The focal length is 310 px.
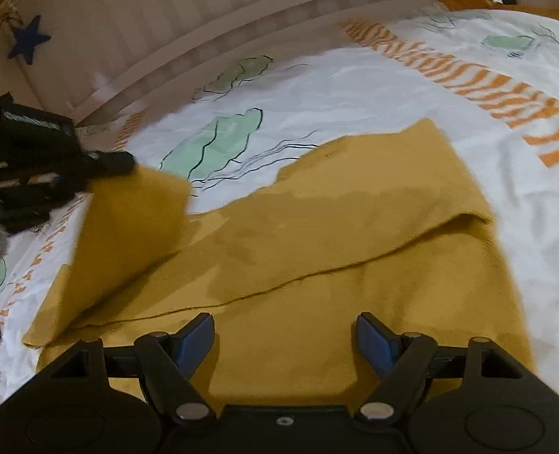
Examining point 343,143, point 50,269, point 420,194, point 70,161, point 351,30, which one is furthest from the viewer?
point 351,30

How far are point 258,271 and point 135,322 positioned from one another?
0.117 m

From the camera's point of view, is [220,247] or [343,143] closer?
[220,247]

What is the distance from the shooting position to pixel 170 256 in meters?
0.281

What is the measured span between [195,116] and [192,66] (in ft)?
1.779

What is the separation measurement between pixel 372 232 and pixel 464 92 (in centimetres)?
27.1

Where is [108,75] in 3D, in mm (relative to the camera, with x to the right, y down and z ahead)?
(-763, -688, 1124)

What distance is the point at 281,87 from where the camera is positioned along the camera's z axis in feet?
2.086

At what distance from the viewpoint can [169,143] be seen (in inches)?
26.80

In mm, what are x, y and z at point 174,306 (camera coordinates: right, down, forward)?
(-80, 60, 224)

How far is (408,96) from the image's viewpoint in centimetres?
35.9

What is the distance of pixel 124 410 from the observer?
5.0 cm

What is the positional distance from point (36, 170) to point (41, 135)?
2.0 cm

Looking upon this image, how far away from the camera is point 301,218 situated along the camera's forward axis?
0.777ft

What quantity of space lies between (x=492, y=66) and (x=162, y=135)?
76.0 centimetres

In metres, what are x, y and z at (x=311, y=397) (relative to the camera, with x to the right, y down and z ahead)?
(0.015, 0.080, 0.130)

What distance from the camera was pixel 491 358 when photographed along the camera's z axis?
69mm

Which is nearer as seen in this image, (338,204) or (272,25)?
(338,204)

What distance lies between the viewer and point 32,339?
0.933 feet

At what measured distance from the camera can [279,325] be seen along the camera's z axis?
171 millimetres

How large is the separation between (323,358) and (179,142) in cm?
61.7

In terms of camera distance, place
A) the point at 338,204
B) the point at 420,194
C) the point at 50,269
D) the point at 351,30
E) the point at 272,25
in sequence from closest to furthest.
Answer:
1. the point at 420,194
2. the point at 338,204
3. the point at 50,269
4. the point at 351,30
5. the point at 272,25

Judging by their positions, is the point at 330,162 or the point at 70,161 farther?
the point at 330,162
